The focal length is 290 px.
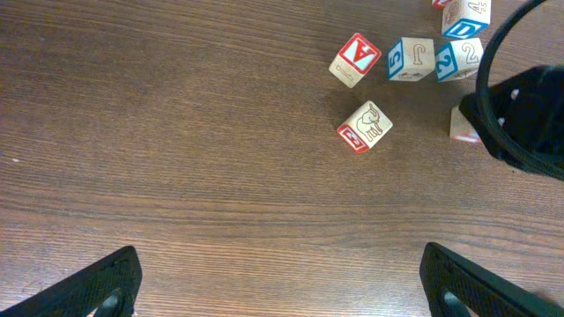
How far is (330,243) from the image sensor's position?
255mm

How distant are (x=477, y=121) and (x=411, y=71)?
2.80 inches

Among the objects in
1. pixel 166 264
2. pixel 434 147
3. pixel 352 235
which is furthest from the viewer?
pixel 434 147

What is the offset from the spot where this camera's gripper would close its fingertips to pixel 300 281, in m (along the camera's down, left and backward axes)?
(0.072, -0.017, -0.152)

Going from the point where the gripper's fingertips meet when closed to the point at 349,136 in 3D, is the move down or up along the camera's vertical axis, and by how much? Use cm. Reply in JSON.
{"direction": "up", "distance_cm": 5.4}

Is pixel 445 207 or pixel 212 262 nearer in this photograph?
pixel 212 262

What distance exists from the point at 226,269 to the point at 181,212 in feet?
0.201

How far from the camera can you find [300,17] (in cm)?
28.3

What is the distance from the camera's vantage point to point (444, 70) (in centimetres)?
27.8

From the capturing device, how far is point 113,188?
9.45 inches

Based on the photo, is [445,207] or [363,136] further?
[445,207]

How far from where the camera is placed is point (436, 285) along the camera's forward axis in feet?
0.281

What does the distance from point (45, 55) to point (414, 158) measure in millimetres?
350

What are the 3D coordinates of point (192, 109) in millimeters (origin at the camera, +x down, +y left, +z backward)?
(-45, 82, -258)

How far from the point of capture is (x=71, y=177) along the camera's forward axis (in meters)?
0.238

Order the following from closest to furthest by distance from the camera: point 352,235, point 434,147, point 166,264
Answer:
1. point 166,264
2. point 352,235
3. point 434,147

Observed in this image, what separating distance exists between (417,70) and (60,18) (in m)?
0.326

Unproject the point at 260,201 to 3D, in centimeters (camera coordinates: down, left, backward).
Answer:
(3.7, 2.0, -25.3)

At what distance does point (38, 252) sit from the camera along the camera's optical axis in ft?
0.744

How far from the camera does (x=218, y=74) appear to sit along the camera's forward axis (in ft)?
0.870

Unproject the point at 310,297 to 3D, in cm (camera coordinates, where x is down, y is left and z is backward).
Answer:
(11.9, -2.4, -24.7)

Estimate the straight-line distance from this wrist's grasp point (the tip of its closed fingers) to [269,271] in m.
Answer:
0.163

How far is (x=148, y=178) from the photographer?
0.245m

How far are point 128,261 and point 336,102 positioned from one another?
0.229 metres

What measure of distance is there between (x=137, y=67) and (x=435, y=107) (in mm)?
289

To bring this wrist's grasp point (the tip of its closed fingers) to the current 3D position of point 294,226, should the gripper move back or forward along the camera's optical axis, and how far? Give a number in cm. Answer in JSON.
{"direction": "forward", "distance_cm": 15.8}

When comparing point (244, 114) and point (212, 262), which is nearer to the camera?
point (212, 262)
